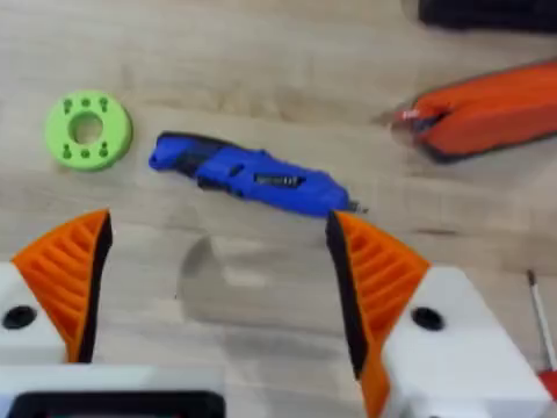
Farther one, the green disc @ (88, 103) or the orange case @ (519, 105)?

the green disc

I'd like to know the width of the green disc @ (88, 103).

91mm

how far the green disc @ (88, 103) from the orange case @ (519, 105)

418mm

